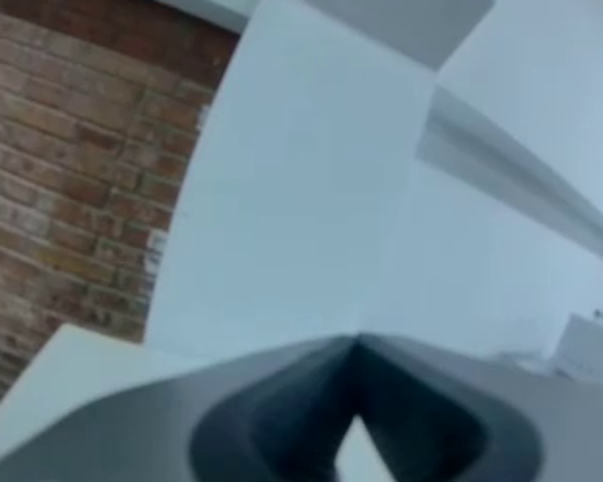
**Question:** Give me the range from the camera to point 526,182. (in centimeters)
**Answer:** About 92.7 cm.

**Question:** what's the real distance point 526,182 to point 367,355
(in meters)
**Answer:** Approximately 1.215 m.

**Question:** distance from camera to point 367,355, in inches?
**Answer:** Maybe 4.0 in.

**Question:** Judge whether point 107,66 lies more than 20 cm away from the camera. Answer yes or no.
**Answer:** Yes.

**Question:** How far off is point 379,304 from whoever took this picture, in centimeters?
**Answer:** Around 86.1 cm.

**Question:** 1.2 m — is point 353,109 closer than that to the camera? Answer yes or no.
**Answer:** Yes.

